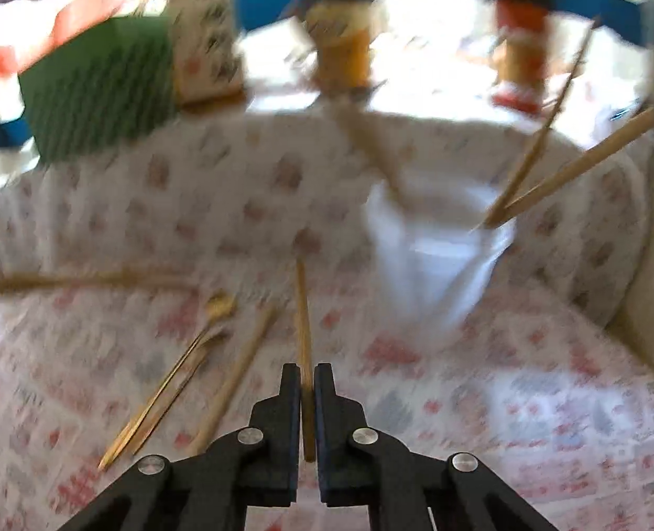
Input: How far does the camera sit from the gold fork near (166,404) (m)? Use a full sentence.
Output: The range from the camera to the gold fork near (166,404) is 0.183 meters.
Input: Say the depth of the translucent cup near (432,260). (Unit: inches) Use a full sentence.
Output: The depth of the translucent cup near (432,260) is 6.7 inches.
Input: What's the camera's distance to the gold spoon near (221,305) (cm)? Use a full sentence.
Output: From the lens, the gold spoon near (221,305) is about 25.8 centimeters away.
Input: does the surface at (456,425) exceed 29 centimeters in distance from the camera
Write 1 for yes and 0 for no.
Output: 0
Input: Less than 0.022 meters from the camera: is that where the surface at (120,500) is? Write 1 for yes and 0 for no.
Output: 0
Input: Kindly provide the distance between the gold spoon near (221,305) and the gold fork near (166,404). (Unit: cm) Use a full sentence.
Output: distance from the gold spoon near (221,305) to the gold fork near (166,404) is roughly 9.8 centimeters
